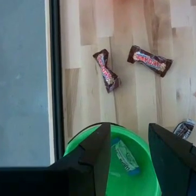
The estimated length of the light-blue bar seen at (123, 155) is 9 centimetres.
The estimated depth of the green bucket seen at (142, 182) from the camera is 35 centimetres.
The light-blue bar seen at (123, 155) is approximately 3 centimetres in width.
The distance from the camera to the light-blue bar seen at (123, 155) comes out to 39 centimetres.
